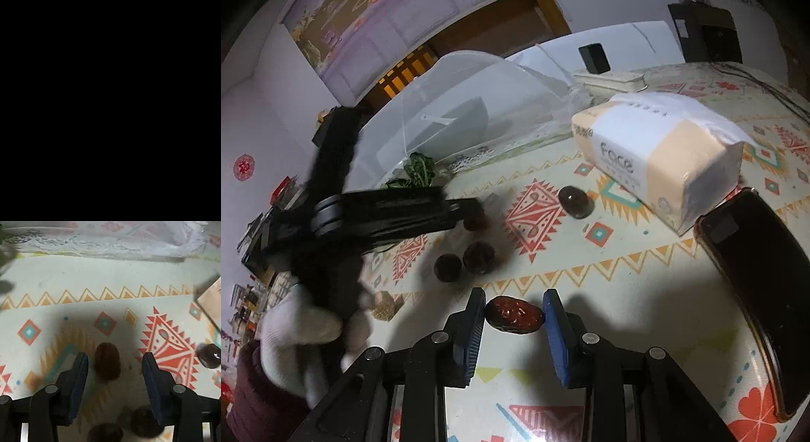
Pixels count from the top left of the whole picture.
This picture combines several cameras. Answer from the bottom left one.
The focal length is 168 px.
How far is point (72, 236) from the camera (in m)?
0.180
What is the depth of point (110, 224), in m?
0.183
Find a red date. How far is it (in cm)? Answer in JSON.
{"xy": [107, 363], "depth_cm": 12.2}
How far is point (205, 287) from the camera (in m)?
0.219
